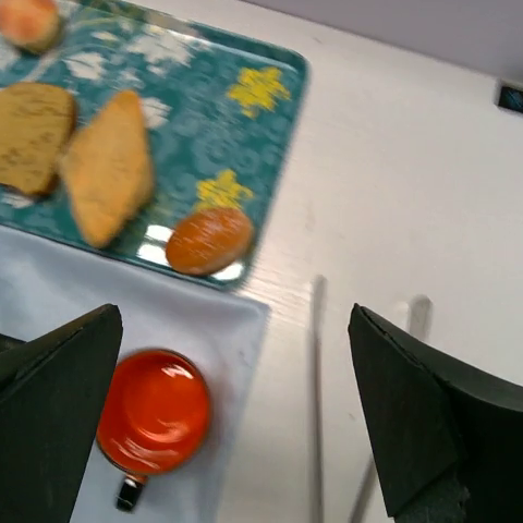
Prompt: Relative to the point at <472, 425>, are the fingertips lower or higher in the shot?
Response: Higher.

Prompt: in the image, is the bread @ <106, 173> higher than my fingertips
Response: Yes.

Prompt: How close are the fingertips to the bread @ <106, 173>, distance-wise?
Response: 27.4 cm.

